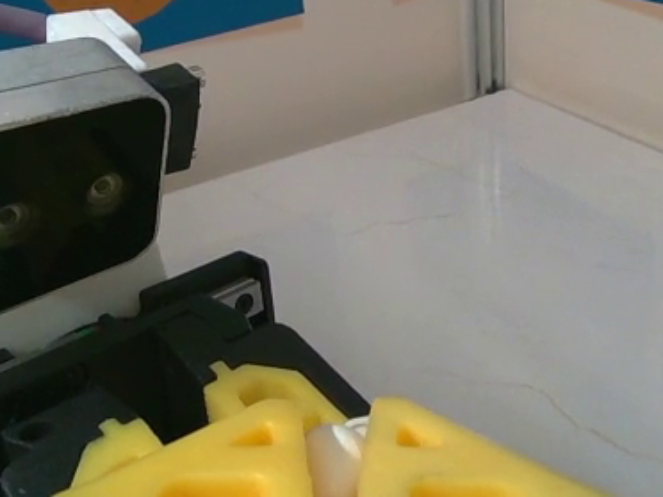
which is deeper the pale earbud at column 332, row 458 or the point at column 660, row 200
It would be the point at column 660, row 200.

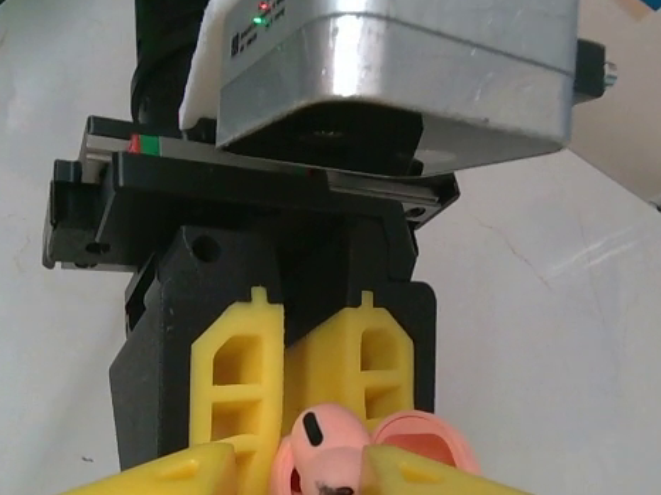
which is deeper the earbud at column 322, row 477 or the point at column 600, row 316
It would be the point at column 600, row 316.

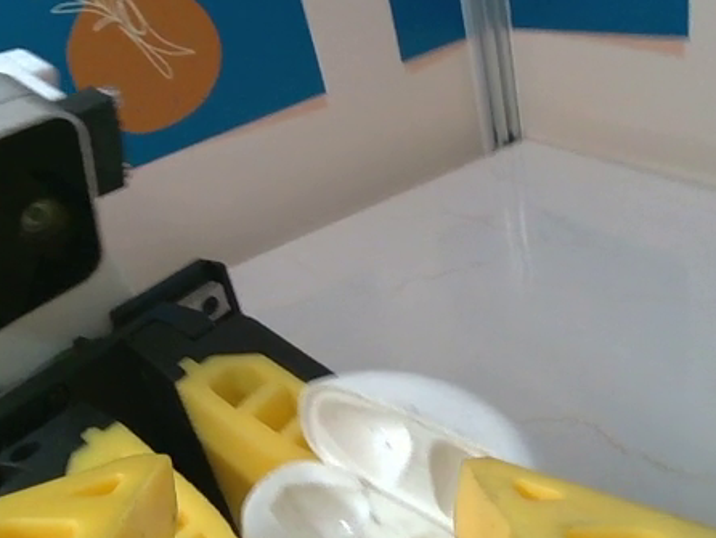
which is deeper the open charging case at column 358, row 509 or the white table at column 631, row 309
It would be the white table.

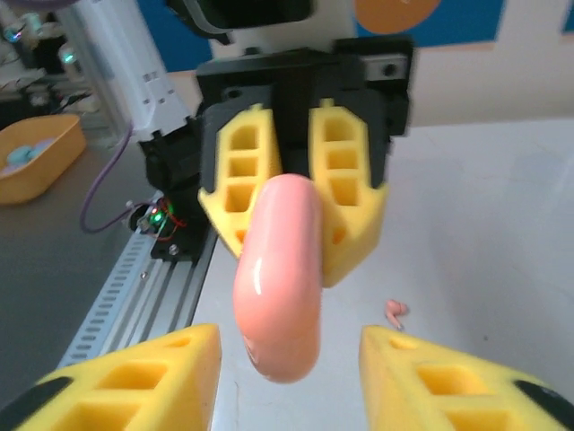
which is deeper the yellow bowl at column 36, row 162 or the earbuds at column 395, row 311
It would be the yellow bowl.

